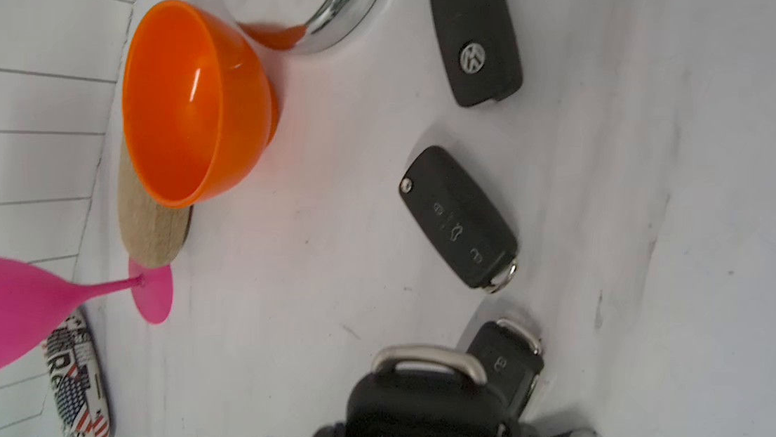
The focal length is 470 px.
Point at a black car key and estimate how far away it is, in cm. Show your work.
Position in the image: (471, 16)
Endpoints: (436, 33), (509, 15)
Size in pixels = √((509 − 436)² + (33 − 15)²) = 75 px
Real size ≈ 3.5 cm
Distance from the camera = focal length × real size / size in pixels = 470 × 3.5 / 75 = 21.9 cm
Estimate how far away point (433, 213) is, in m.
0.227
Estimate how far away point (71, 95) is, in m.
0.442
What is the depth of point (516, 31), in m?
0.215
